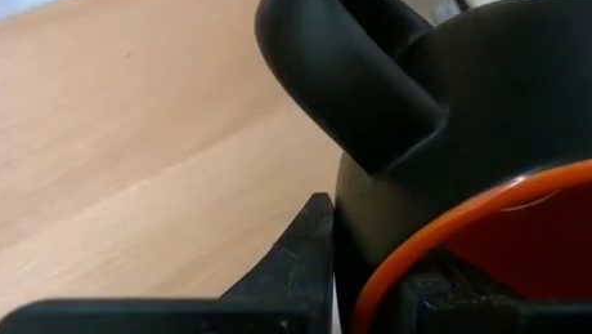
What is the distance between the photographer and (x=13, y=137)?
0.692 feet

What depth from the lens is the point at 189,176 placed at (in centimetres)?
23.1

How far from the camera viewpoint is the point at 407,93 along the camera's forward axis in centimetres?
7.3

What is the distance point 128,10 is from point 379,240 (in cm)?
21.8

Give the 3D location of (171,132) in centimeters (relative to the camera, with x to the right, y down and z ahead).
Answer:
(-6.9, -1.9, 23.2)

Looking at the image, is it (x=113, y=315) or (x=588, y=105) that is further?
(x=588, y=105)

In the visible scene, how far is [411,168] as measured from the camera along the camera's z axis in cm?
7.5

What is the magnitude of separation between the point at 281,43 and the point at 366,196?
0.03 metres

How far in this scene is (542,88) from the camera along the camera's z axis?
68 millimetres

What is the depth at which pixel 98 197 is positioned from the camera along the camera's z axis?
0.715ft

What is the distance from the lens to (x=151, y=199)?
0.23 metres

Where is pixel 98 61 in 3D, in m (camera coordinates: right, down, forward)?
(-0.108, -0.058, 0.226)

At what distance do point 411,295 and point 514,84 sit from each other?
0.04 metres

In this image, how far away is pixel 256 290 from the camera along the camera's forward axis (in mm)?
61

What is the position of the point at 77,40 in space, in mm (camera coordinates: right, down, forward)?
(-118, -69, 225)

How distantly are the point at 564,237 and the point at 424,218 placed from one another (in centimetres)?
7.0

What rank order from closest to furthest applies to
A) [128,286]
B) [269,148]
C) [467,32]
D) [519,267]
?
[467,32] → [519,267] → [128,286] → [269,148]

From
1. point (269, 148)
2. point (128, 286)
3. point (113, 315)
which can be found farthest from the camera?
point (269, 148)

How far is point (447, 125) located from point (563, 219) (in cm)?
6.1

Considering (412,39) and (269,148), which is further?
(269,148)

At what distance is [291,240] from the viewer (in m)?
0.08

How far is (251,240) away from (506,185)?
0.613 ft

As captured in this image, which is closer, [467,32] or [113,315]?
[113,315]
